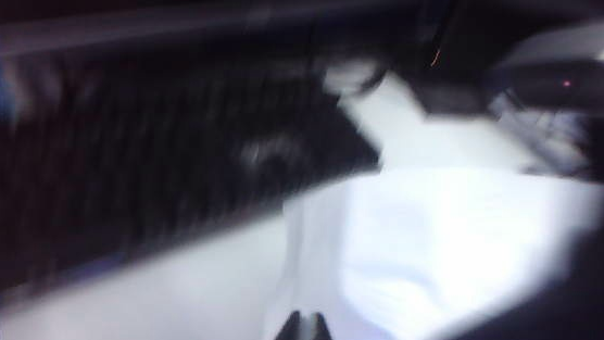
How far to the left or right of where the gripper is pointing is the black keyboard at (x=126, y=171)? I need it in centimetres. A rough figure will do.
16 to the left
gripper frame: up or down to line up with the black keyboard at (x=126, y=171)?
down
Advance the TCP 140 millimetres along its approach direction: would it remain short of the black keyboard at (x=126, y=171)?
yep
